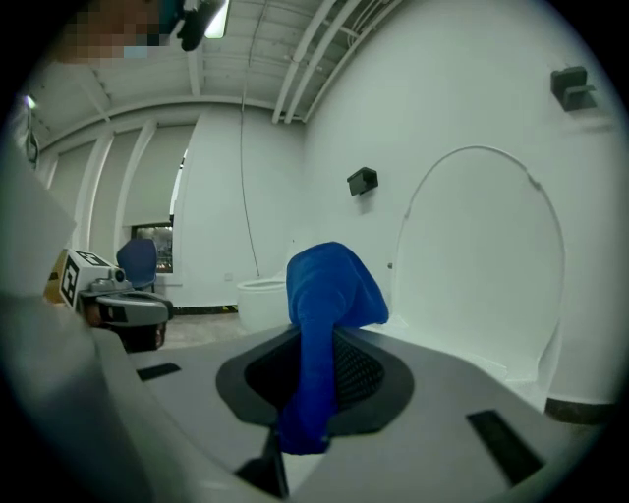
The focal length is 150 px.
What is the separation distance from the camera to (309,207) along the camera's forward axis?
1.709 m

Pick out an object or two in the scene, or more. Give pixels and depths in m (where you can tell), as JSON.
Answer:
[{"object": "blue cloth", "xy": [319, 324], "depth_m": 0.094}, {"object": "lid", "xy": [483, 255]}]

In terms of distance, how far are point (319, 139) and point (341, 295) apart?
188.1cm

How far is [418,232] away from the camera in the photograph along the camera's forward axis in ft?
1.049

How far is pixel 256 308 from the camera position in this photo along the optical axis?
0.823 meters

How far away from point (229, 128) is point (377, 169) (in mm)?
2041

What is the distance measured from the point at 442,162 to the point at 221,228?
1.812m

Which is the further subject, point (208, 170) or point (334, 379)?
point (208, 170)

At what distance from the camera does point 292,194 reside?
177.5 cm

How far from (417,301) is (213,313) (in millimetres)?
1778

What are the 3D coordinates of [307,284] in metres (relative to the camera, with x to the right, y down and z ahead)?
(-0.008, 0.024, 0.109)

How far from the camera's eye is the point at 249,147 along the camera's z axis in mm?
1567

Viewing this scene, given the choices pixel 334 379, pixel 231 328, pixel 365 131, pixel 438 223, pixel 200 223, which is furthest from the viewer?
pixel 200 223

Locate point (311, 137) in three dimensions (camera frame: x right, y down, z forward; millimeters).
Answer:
(-91, -1519, 1654)

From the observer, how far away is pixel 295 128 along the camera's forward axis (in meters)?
1.813

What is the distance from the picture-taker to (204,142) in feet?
4.379

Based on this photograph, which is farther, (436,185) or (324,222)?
(324,222)

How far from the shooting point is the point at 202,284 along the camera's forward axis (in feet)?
4.421
